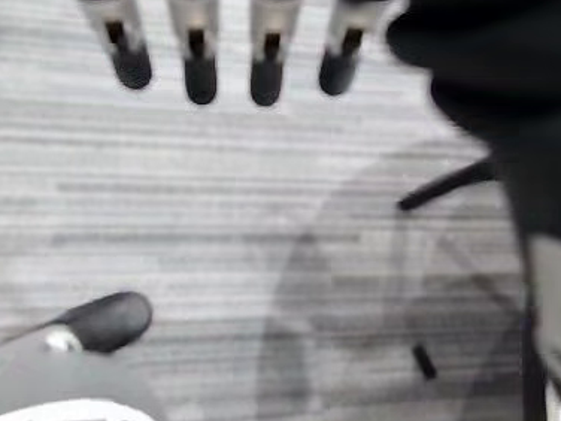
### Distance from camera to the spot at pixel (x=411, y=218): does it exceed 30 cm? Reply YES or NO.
YES

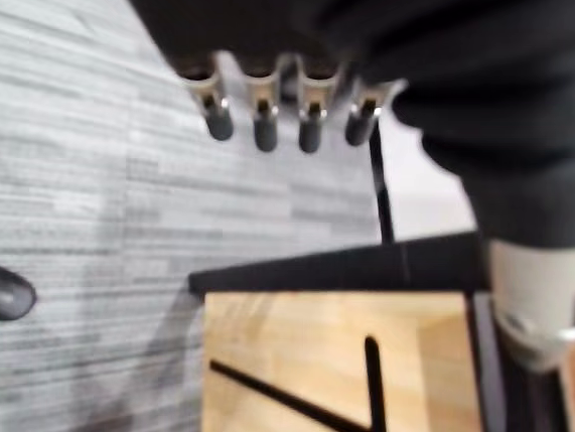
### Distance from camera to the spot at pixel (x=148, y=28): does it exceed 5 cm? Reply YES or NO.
YES

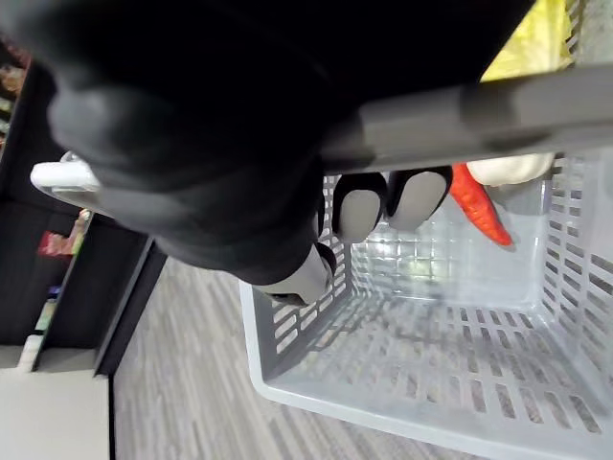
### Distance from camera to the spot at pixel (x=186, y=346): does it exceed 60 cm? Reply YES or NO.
YES

